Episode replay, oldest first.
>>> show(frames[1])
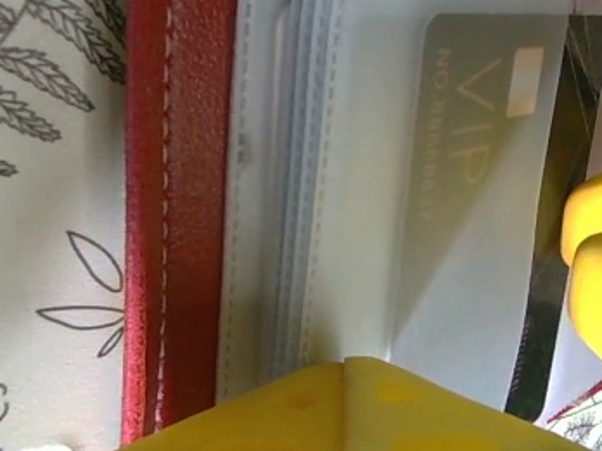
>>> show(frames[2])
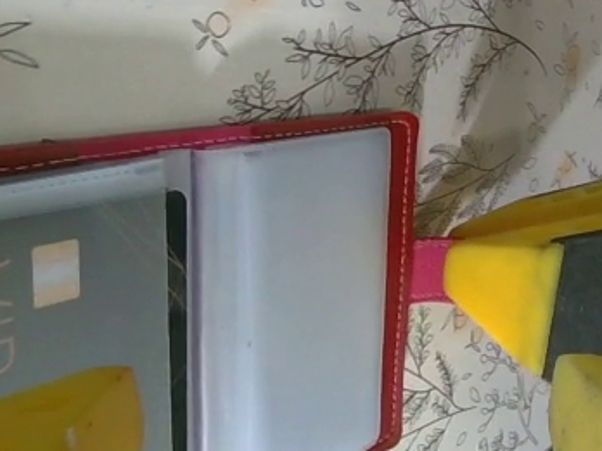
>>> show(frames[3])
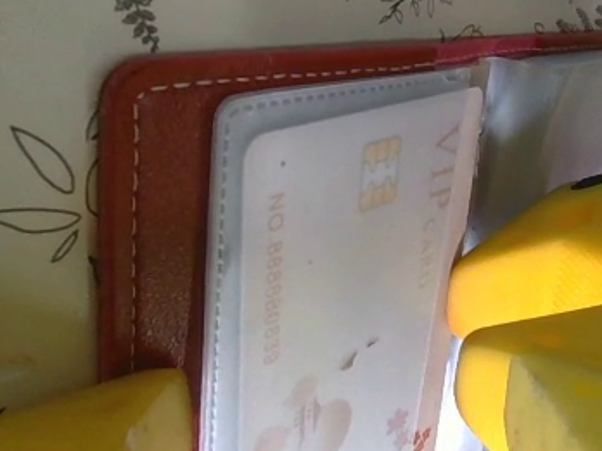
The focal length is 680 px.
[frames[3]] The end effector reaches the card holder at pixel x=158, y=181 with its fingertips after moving 23 mm left, 32 mm up and 3 mm forward.
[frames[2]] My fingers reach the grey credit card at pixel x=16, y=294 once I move 55 mm left, 0 mm up and 21 mm forward.
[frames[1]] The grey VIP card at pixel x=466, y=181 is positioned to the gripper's right.
